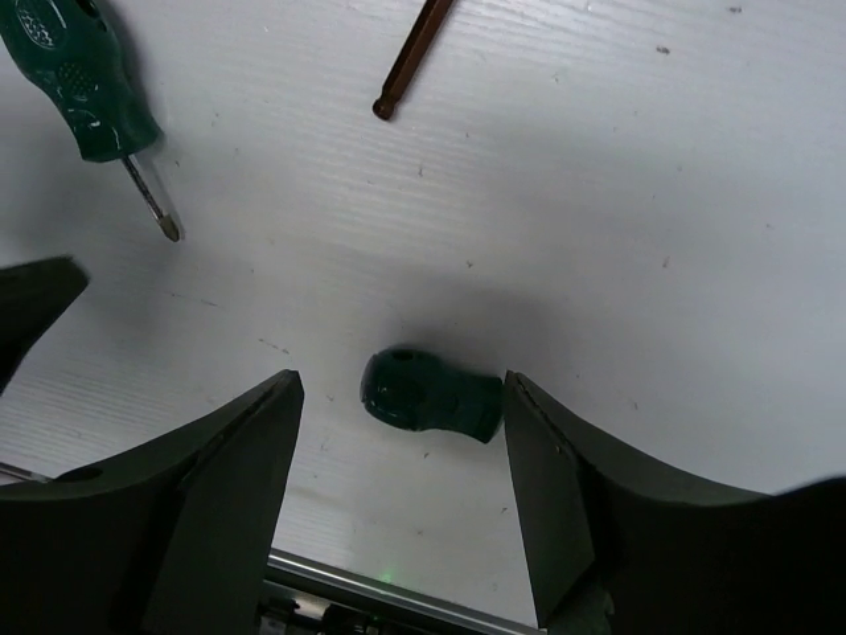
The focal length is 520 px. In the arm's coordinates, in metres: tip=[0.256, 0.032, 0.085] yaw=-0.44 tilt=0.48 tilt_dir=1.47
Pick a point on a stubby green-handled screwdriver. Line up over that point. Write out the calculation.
Stubby green-handled screwdriver: at (62, 45)
Where the gripper would land: (439, 287)
Offset right in the picture ≈ -0.126 m
Offset up in the picture ≈ 0.090 m
Picture right, in the arm's axes = (cos(yaw), sin(yaw)) = (cos(-0.44), sin(-0.44)) = (0.905, -0.426)
Picture up, in the arm's axes = (-sin(yaw), cos(yaw)) = (0.426, 0.905)
Move = offset right × picture right + offset up × picture up = -0.126 × (0.905, -0.426) + 0.090 × (0.426, 0.905) = (-0.076, 0.135) m
Goal = tip + move = (0.256, 0.032) + (-0.076, 0.135) = (0.180, 0.167) m
Distance to move = √((-0.076)² + 0.135²) = 0.155 m
Lined up already (within 0.02 m)? 0.155 ≥ 0.02, so no
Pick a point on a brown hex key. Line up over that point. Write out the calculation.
Brown hex key: at (406, 65)
Where the gripper would land: (439, 287)
Offset right in the picture ≈ -0.013 m
Offset up in the picture ≈ 0.084 m
Picture right, in the arm's axes = (cos(yaw), sin(yaw)) = (cos(-0.44), sin(-0.44)) = (0.905, -0.426)
Picture up, in the arm's axes = (-sin(yaw), cos(yaw)) = (0.426, 0.905)
Move = offset right × picture right + offset up × picture up = -0.013 × (0.905, -0.426) + 0.084 × (0.426, 0.905) = (0.024, 0.082) m
Goal = tip + move = (0.256, 0.032) + (0.024, 0.082) = (0.280, 0.114) m
Distance to move = √(0.024² + 0.082²) = 0.085 m
Lined up already (within 0.02 m)? 0.085 ≥ 0.02, so no
